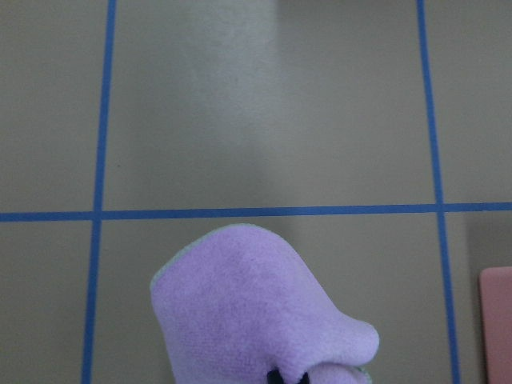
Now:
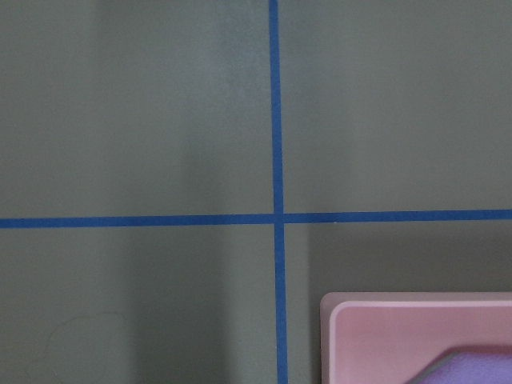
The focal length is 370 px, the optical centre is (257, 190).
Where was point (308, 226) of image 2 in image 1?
[464, 214]
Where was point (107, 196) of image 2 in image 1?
[296, 189]
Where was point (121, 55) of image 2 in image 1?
[299, 70]
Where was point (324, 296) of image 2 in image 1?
[484, 270]
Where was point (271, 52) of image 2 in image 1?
[422, 71]
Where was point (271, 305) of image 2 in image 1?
[440, 280]
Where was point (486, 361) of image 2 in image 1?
out of view
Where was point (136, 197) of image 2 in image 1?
[321, 190]
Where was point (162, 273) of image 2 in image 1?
[348, 254]
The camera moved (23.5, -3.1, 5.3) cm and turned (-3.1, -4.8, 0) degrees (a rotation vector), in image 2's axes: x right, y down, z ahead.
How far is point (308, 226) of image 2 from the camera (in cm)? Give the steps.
Match in image 1: (464, 214)
Lens distortion: small
Corrected for the turn = (464, 214) rotated by (3.1, 4.8, 0) degrees = (506, 195)
Shift in x = 506 - 308 = 198 px
Pixels from centre = 506 - 257 = 249 px
Depth = (focal length * move right - pixels from centre * move ahead) / shift = (370 * 23.5 - 249 * 5.3) / 198 = (8695 - 1319.7) / 198 = 7375.3 / 198 = 37.2 cm
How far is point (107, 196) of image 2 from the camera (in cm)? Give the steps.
Match in image 1: (296, 189)
Lens distortion: small
Corrected for the turn = (296, 189) rotated by (3.1, 4.8, 0) degrees = (328, 169)
Shift in x = 328 - 107 = 221 px
Pixels from centre = 328 - 257 = 71 px
Depth = (focal length * move right - pixels from centre * move ahead) / shift = (370 * 23.5 - 71 * 5.3) / 221 = (8695 - 376.3) / 221 = 8318.7 / 221 = 37.6 cm
